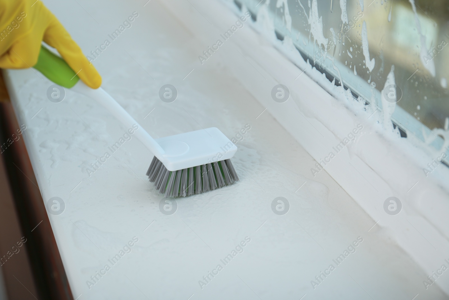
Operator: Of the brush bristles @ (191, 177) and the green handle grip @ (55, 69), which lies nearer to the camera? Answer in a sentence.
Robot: The green handle grip is closer to the camera.
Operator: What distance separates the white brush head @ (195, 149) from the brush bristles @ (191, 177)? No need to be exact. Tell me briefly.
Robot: Roughly 3 cm.
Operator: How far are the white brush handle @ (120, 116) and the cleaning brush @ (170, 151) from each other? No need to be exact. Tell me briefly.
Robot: Close to 6 cm.
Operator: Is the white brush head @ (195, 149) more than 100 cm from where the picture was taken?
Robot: no
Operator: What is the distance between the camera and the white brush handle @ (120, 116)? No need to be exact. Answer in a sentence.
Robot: It's about 51 cm away.
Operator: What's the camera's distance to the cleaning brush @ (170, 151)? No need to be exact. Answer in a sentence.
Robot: I'd say 54 cm.
